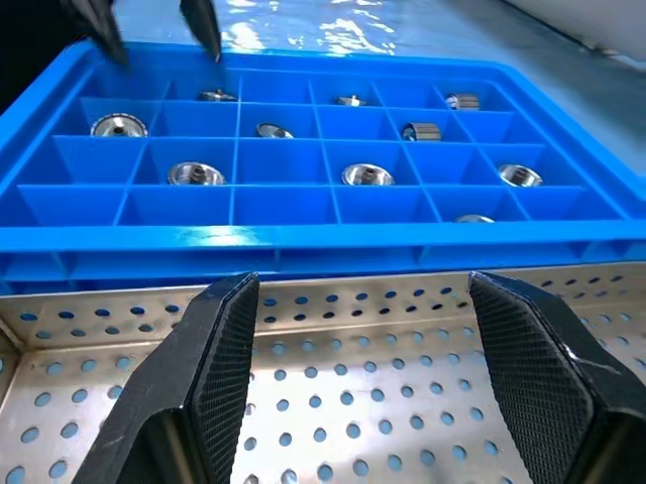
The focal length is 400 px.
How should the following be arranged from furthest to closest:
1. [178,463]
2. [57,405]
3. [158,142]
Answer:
[158,142] → [57,405] → [178,463]

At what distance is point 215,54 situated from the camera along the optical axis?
246mm

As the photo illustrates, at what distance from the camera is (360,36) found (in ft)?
1.851

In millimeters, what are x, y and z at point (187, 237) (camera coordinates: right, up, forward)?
(-54, 2, 164)

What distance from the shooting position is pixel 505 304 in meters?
0.086

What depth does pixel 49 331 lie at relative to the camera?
17.5 centimetres

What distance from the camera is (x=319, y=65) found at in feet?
1.038

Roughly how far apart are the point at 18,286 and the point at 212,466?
5.85 inches

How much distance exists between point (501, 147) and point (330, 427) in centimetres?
22.1

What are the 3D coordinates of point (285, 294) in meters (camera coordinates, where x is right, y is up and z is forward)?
(-0.014, -0.024, 0.181)

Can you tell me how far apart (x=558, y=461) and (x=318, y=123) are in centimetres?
24.8

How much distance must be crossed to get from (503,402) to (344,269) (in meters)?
0.104

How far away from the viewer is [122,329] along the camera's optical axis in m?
0.182

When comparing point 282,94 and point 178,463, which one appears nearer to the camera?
point 178,463

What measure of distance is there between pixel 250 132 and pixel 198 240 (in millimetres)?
151

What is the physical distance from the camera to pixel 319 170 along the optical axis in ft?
0.863

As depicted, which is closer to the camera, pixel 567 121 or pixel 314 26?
pixel 567 121

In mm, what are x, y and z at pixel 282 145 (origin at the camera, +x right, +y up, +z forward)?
(-22, 63, 255)

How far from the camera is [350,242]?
17.2cm

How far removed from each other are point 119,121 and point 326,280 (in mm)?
187

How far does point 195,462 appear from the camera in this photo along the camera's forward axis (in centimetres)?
6.2

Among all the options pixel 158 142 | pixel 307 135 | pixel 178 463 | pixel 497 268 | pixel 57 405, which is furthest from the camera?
pixel 307 135

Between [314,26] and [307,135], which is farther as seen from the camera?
[314,26]
